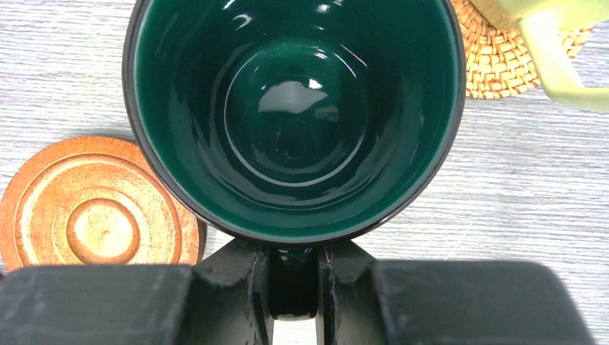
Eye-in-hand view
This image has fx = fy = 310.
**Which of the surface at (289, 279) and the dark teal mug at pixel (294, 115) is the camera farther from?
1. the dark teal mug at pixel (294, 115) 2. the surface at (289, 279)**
1

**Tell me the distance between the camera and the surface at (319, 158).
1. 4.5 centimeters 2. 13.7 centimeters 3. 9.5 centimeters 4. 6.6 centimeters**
2

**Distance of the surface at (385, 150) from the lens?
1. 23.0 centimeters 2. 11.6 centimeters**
2

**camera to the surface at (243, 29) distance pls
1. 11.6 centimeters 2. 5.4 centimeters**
1

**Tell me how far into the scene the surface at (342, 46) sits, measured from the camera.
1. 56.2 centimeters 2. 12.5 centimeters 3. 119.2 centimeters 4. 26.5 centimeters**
2

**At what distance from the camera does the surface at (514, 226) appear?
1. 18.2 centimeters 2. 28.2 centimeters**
1

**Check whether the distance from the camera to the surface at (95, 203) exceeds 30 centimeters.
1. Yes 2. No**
2

